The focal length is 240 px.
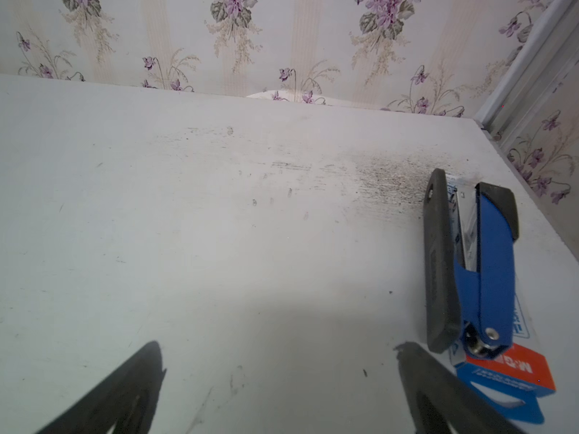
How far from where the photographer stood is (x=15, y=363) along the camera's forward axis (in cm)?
14.9

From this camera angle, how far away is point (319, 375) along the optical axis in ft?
0.520

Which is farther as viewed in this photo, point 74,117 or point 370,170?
point 74,117

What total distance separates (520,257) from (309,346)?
205 mm

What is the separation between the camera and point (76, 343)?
0.519 ft

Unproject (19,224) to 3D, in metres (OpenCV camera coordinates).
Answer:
(-0.250, 0.006, 0.213)

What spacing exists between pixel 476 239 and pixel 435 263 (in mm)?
37

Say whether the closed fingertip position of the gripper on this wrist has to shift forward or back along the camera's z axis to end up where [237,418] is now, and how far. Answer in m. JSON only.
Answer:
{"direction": "forward", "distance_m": 0.047}

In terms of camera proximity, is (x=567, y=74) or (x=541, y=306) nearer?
(x=541, y=306)

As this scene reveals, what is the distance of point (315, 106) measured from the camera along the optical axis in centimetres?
38.2

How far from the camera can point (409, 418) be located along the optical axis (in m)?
0.149

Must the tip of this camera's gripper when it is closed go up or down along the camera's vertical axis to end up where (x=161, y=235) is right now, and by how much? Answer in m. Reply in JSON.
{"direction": "up", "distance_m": 0.034}

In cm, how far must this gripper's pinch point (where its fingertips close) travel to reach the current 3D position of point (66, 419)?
6.2

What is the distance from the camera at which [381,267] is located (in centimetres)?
21.1

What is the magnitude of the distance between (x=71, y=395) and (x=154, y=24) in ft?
1.481

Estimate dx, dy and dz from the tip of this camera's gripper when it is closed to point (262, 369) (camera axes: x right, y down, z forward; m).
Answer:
(-0.012, 0.043, 0.064)

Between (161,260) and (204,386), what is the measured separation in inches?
3.89

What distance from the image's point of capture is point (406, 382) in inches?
3.87

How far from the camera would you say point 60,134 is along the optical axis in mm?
300

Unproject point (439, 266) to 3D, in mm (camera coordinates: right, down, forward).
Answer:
(103, 32, 173)

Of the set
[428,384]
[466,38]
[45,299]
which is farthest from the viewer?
[466,38]

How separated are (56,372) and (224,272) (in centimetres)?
11.8

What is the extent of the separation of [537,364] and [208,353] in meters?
0.205

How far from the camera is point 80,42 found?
0.386 meters

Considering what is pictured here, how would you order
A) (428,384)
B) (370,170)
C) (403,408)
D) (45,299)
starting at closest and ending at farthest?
(428,384) → (403,408) → (45,299) → (370,170)

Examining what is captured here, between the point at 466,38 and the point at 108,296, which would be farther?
the point at 466,38

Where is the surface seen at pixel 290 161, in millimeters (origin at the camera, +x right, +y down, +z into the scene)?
(1, -63, 294)
